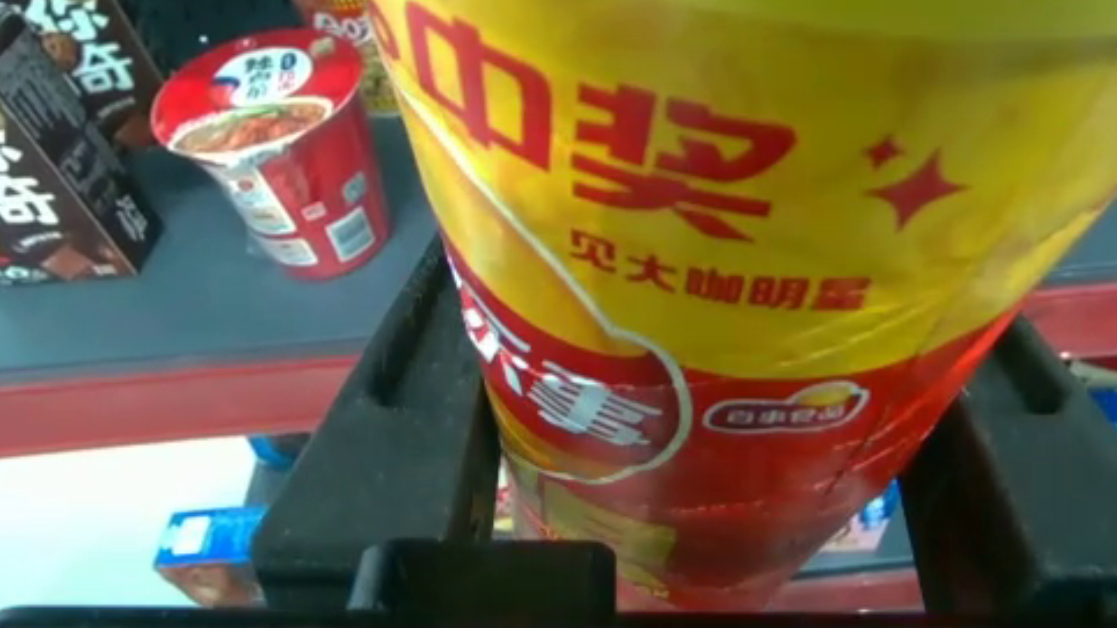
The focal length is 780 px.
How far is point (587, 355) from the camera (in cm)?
6.6
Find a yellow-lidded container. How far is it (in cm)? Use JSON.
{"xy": [805, 35], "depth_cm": 4.0}
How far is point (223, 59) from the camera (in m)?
0.376
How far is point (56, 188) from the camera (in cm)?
37.5
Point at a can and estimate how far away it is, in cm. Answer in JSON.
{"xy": [256, 114], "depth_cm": 34.6}
